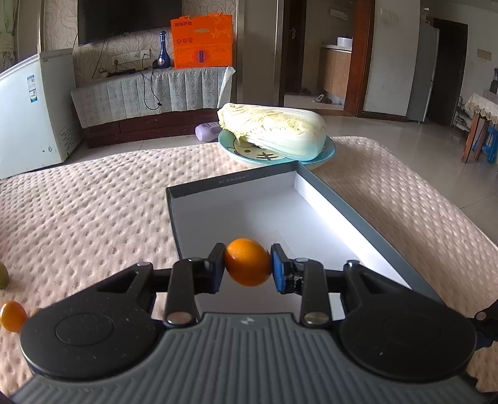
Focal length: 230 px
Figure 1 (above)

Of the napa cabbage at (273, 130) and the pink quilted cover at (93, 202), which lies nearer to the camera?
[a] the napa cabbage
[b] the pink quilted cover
[b] the pink quilted cover
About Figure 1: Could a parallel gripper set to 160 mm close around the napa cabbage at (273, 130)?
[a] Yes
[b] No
[a] Yes
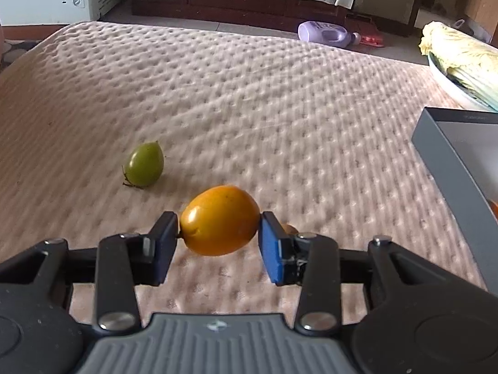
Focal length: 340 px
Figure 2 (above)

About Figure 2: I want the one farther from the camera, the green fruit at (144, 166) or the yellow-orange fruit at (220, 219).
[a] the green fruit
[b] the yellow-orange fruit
[a] the green fruit
